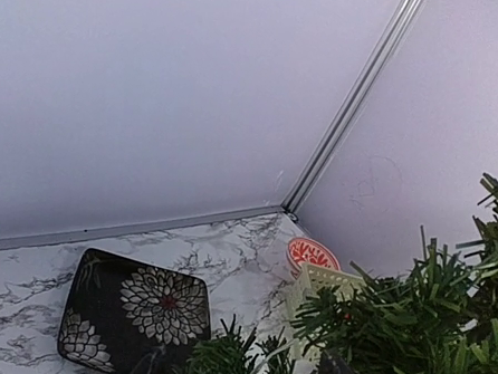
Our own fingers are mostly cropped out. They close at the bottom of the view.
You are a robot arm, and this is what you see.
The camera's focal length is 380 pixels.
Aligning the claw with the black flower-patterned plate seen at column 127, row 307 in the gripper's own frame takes 15.2cm to the left and 27.5cm down.
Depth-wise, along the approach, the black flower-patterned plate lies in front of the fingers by 29.7cm.
